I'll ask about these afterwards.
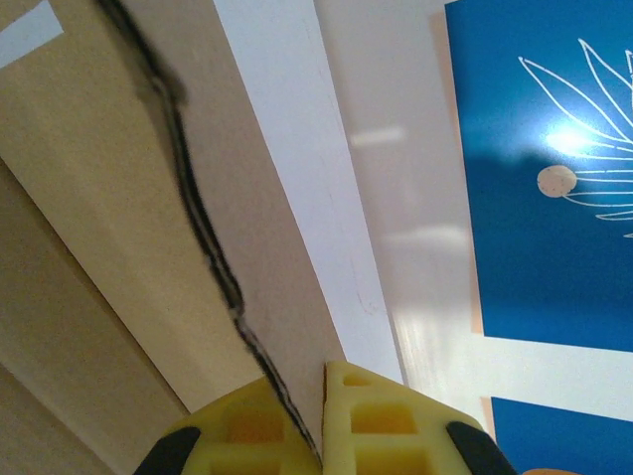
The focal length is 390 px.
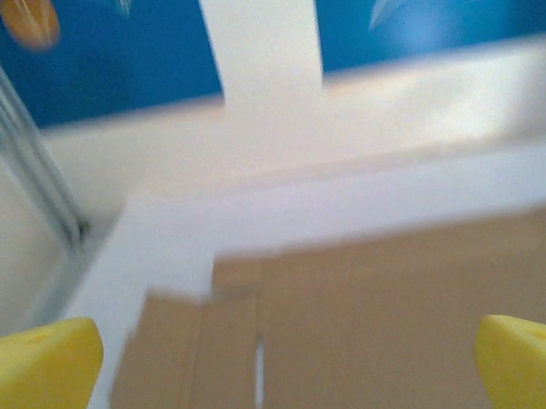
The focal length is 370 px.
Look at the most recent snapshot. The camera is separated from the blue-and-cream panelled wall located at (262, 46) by 435 mm.
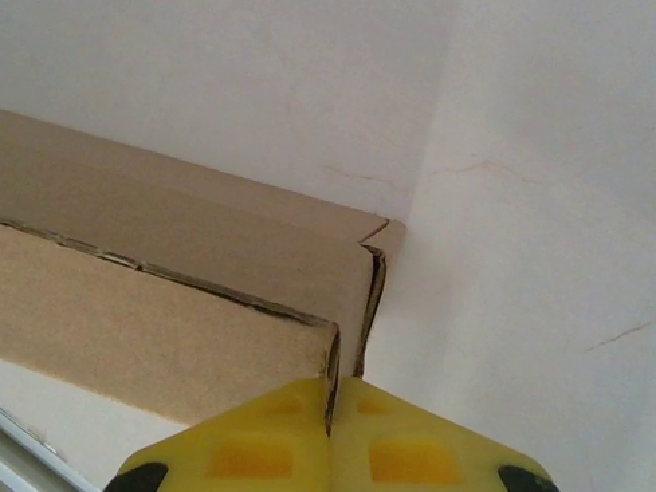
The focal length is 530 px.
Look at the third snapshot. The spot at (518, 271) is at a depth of 263 mm.
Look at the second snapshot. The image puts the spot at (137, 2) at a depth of 406 mm.
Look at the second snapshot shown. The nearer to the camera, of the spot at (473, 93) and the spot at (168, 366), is the spot at (168, 366).
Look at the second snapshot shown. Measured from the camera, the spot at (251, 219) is 469 mm away.
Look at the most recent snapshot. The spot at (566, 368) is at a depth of 261 mm.
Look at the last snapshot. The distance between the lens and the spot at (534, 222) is 262 mm.
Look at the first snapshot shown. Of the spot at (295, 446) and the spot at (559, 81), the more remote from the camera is the spot at (559, 81).
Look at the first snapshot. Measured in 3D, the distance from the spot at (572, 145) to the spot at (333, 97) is 249 mm.
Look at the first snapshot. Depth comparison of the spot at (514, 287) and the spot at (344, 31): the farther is the spot at (514, 287).
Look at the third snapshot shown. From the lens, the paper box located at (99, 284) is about 120 mm away.
